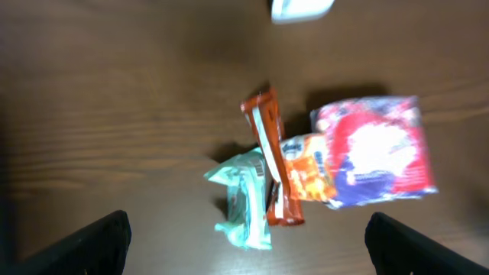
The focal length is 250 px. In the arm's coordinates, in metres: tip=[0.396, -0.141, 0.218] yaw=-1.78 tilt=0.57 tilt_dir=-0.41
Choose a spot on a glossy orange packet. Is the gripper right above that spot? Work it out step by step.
Glossy orange packet: at (260, 106)
Where the gripper would land: (224, 184)
Error right in the picture ~ 0.045 m
Error up in the picture ~ 0.096 m
Picture right, in the arm's axes = (cos(yaw), sin(yaw)) = (cos(-1.78), sin(-1.78)) = (-0.208, -0.978)
Picture up, in the arm's axes = (-sin(yaw), cos(yaw)) = (0.978, -0.208)
Move = error right * picture right + error up * picture up = 0.045 * (-0.208, -0.978) + 0.096 * (0.978, -0.208) = (0.085, -0.064) m
Goal = tip + move = (0.396, -0.141) + (0.085, -0.064) = (0.481, -0.205) m
Length of the move = sqrt(0.085**2 + (-0.064)**2) = 0.106 m
Lined up (within 0.02 m)? 0.106 >= 0.02, so no
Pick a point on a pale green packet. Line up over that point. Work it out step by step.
Pale green packet: at (241, 173)
Where the gripper would land: (224, 184)
Error right in the picture ~ 0.019 m
Error up in the picture ~ 0.014 m
Picture right, in the arm's axes = (cos(yaw), sin(yaw)) = (cos(-1.78), sin(-1.78)) = (-0.208, -0.978)
Picture up, in the arm's axes = (-sin(yaw), cos(yaw)) = (0.978, -0.208)
Move = error right * picture right + error up * picture up = 0.019 * (-0.208, -0.978) + 0.014 * (0.978, -0.208) = (0.010, -0.021) m
Goal = tip + move = (0.396, -0.141) + (0.010, -0.021) = (0.406, -0.162) m
Length of the move = sqrt(0.010**2 + (-0.021)**2) = 0.023 m
Lined up before the move (within 0.02 m)? 0.023 >= 0.02, so no
